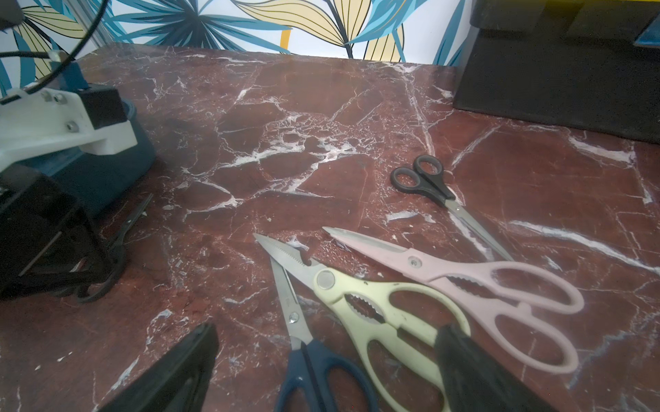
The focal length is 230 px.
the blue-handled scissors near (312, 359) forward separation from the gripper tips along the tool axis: 39 mm
